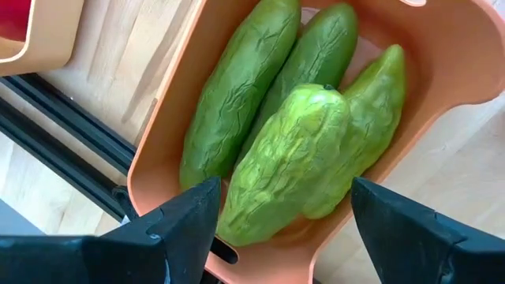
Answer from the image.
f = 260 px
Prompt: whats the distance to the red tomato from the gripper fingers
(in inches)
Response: 10.5 inches

